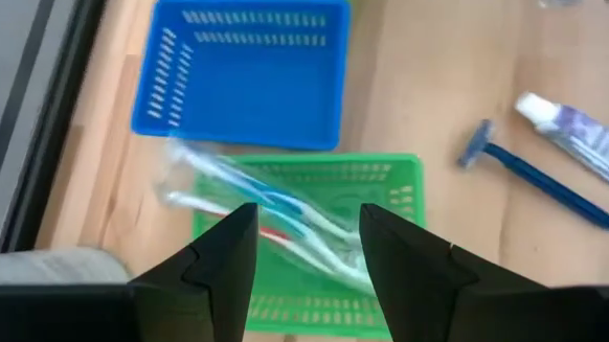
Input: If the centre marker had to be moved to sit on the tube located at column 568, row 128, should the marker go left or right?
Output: right
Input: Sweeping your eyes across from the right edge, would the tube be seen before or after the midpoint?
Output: before
